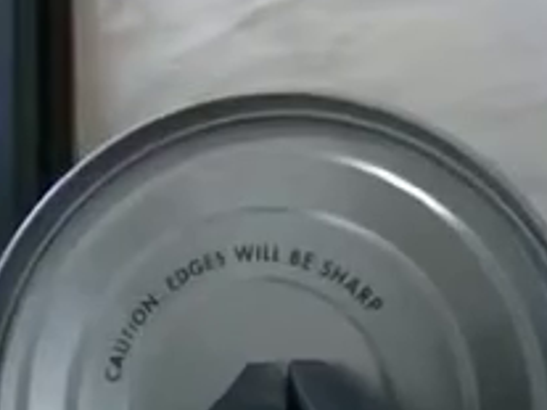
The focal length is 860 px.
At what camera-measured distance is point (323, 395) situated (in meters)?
0.095

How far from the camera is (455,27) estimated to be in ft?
0.451

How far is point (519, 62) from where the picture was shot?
133mm

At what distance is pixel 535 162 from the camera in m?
0.130

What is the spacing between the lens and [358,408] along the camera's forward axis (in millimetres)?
91

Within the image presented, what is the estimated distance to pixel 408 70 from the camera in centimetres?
13.8

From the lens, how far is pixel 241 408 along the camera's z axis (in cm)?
8.9

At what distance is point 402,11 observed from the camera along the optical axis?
14.0 centimetres

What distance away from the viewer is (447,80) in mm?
136
